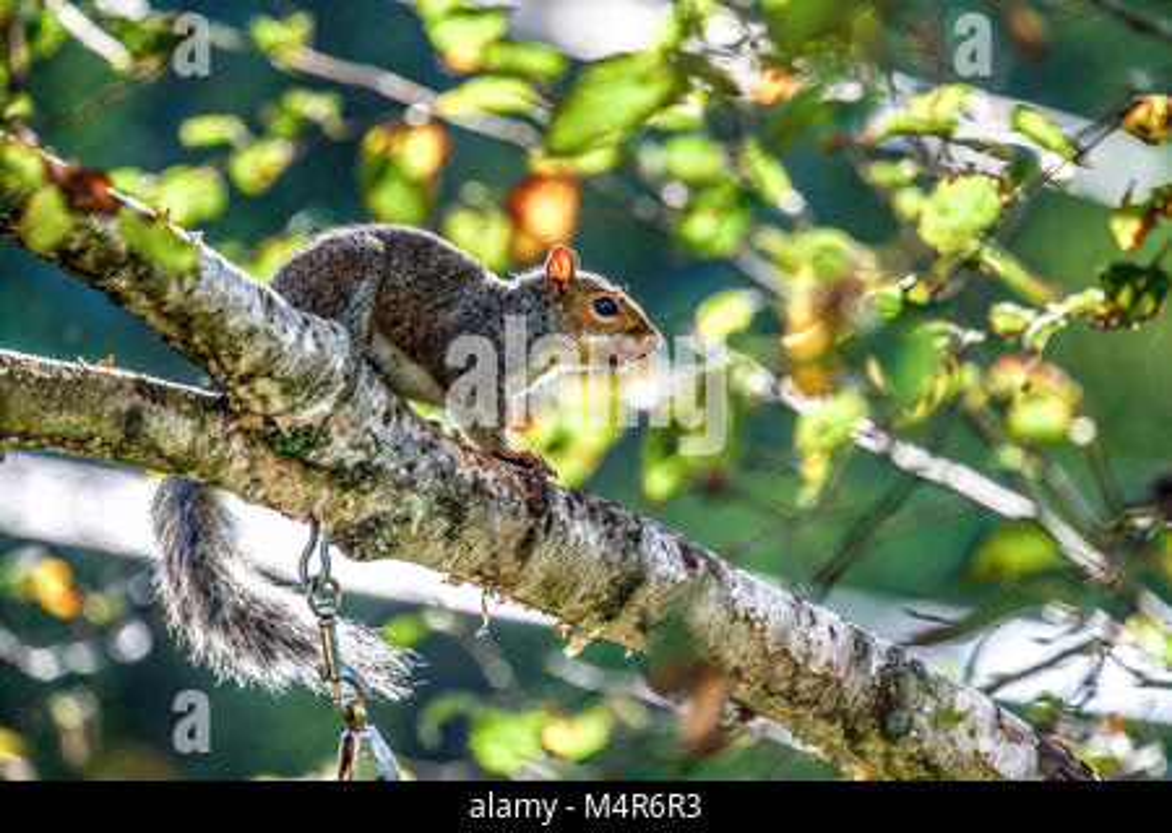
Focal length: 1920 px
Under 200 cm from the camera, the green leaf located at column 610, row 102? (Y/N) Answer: Y
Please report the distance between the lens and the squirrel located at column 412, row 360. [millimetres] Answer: 1128 mm
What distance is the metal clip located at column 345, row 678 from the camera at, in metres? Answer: 0.844 m
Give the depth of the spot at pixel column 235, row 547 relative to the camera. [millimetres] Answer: 996 mm
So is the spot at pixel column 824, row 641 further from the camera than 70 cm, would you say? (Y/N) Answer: Y
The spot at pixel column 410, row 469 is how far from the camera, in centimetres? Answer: 89.6 cm
